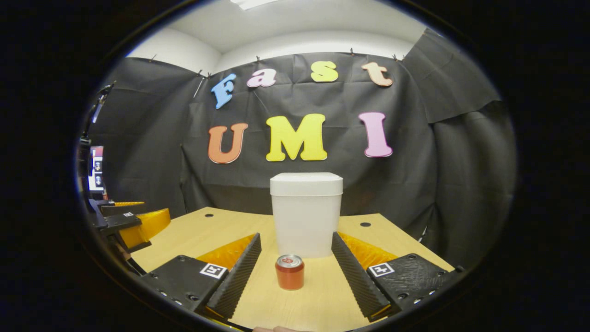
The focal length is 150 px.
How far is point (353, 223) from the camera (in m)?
0.63
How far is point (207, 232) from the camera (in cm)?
50.9
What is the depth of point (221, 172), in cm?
85.2
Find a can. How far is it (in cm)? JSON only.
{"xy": [289, 265], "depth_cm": 24.1}
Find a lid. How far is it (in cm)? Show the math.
Pixel: (289, 183)
Endpoints: (270, 184), (342, 184)
Size in pixels = 342 - 270 = 72 px
Physical size ≈ 18.5 cm
Depth = focal length * physical size / size in pixels = 150 * 18.5 / 72 = 38.5 cm
